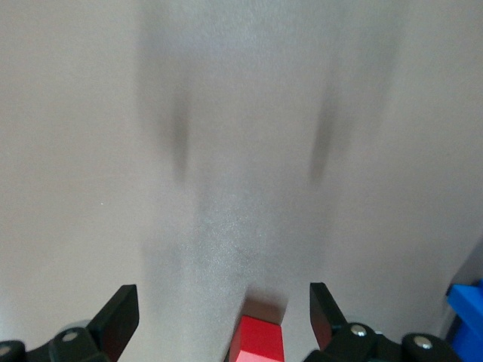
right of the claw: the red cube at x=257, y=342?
Yes
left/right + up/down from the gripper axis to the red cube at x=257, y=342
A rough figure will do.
1 inch to the right; 3 inches down
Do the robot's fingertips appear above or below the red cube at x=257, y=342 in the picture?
Above
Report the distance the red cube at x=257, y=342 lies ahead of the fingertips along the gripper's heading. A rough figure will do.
2 inches
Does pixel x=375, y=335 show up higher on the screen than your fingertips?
No
